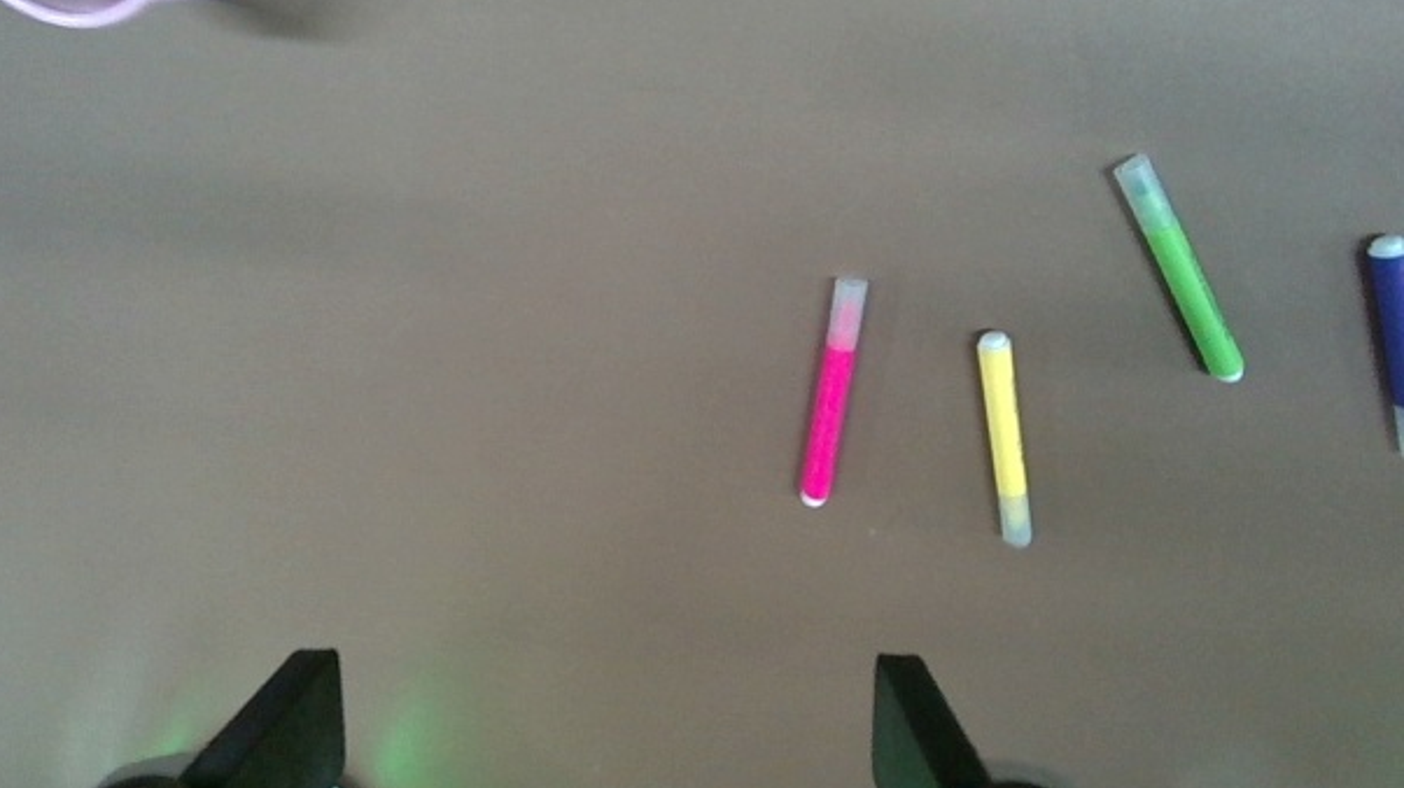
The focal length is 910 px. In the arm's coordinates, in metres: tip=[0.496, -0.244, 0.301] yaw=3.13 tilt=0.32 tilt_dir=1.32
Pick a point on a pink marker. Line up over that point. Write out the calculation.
Pink marker: pixel (831, 397)
Where the gripper would land: (687, 249)
Error right in the picture ≈ 0.074 m
Error up in the picture ≈ -0.078 m
Picture right, in the arm's axes = (cos(yaw), sin(yaw)) = (cos(3.13), sin(3.13)) = (-1.000, 0.012)
Picture up, in the arm's axes = (-sin(yaw), cos(yaw)) = (-0.012, -1.000)
Move = error right × picture right + error up × picture up = 0.074 × (-1.000, 0.012) + (-0.078) × (-0.012, -1.000) = (-0.073, 0.079) m
Goal = tip + move = (0.496, -0.244) + (-0.073, 0.079) = (0.423, -0.165) m
Distance to move = √((-0.073)² + 0.079²) = 0.108 m
Already lined up (within 0.02 m)? 0.108 ≥ 0.02, so no
